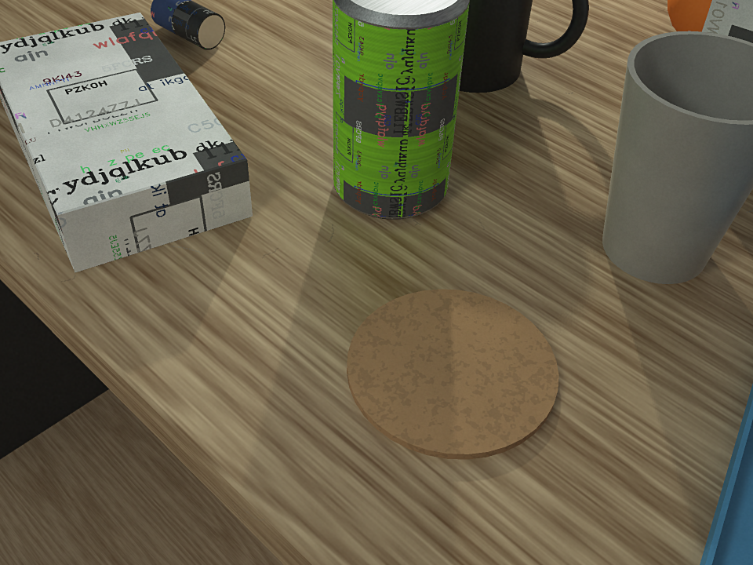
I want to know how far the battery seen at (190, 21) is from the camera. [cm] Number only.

57.6

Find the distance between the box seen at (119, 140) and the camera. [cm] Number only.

44.6

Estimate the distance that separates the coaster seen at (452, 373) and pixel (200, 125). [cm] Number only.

19.5

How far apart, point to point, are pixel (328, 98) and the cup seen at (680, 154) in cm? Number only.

25.2

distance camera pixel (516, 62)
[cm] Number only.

56.1

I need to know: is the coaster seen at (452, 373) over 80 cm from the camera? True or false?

false

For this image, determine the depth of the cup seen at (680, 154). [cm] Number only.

37.5

